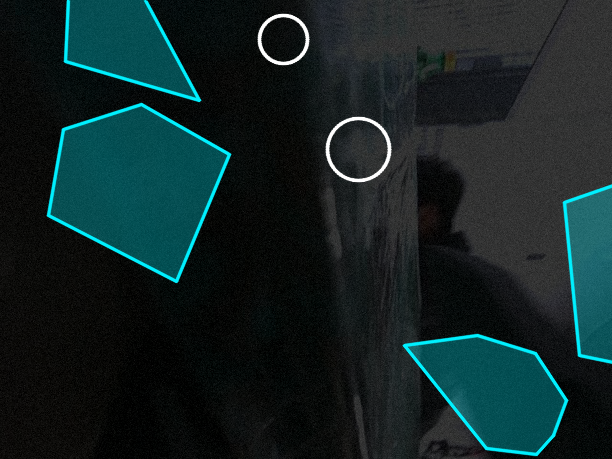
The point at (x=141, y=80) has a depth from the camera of 2.3 inches.
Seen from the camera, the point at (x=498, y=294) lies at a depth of 2.8 inches.
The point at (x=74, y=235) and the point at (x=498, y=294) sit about 3.1 inches from each other.
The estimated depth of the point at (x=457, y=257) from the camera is 3.4 inches.
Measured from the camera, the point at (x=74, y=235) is 2.5 inches away.
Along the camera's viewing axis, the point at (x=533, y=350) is 2.5 inches out.
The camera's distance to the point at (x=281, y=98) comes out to 2.3 inches.
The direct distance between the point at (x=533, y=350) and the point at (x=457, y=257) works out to 1.0 inches.
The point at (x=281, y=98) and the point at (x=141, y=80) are 0.9 inches apart.
